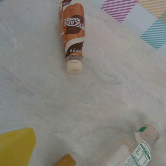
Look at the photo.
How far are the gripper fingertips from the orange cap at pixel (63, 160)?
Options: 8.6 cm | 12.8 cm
12.8 cm
